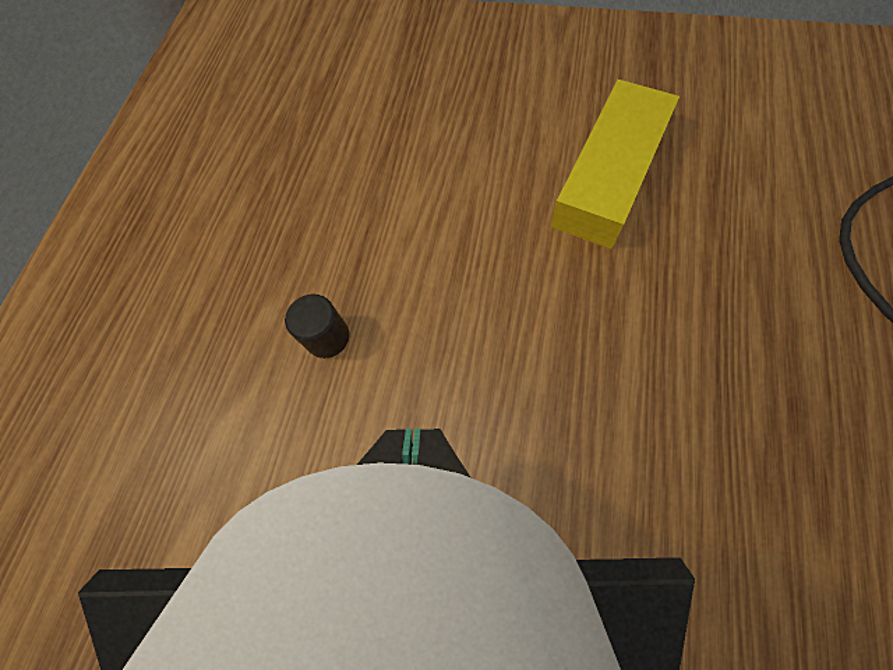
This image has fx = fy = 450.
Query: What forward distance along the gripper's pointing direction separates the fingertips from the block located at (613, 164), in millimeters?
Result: about 98 millimeters
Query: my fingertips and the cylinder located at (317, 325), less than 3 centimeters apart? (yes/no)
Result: no
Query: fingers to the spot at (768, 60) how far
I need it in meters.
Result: about 0.301 meters
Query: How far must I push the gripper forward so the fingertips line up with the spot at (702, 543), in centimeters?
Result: about 1.1 centimeters
